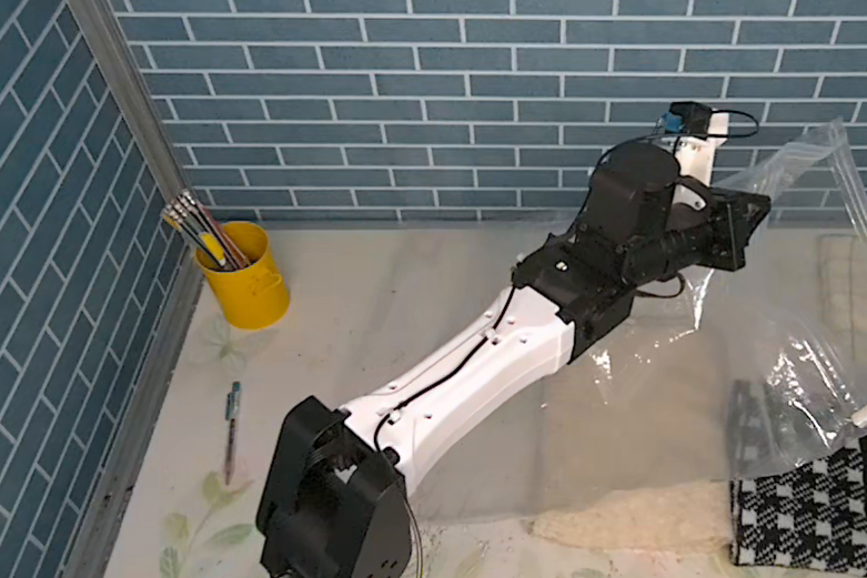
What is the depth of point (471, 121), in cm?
112.8
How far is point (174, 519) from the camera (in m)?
0.93
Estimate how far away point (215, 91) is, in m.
1.09
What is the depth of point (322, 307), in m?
1.13
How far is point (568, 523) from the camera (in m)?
0.89
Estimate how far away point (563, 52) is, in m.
1.03
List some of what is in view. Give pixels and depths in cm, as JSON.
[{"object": "yellow pen cup", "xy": [253, 296], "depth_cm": 105.8}]
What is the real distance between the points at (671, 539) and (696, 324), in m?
0.24
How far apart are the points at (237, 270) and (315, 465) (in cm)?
59.3
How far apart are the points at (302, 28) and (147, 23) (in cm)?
18.8
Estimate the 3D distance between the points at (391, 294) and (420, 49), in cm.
33.2
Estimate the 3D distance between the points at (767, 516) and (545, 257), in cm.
42.8
